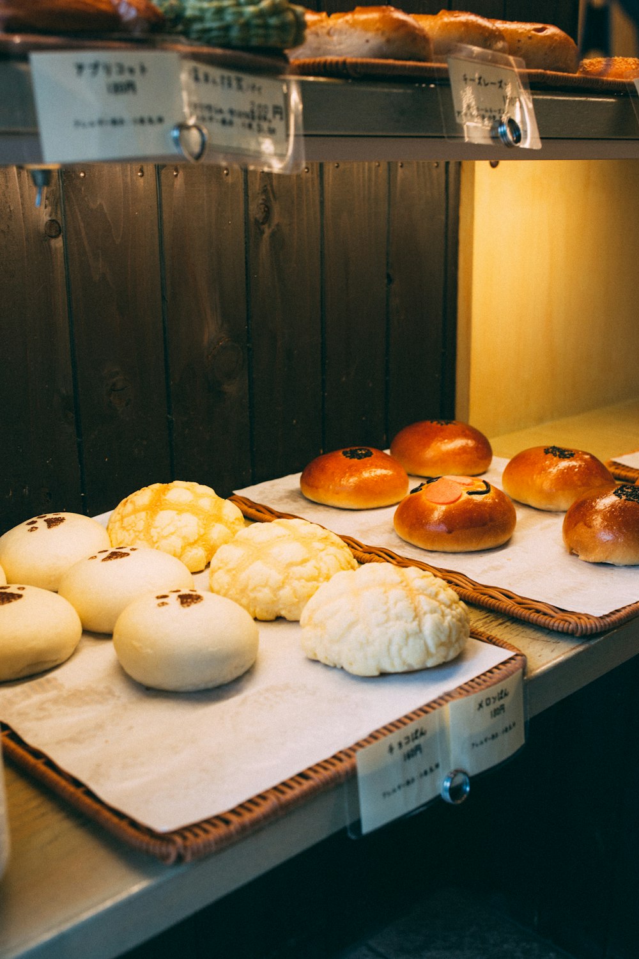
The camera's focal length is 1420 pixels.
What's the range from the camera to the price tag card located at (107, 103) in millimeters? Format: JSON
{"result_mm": 728}
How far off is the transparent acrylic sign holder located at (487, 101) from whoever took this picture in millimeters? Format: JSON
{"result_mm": 917}
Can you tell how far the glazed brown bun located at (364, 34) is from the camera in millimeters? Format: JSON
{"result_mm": 875}
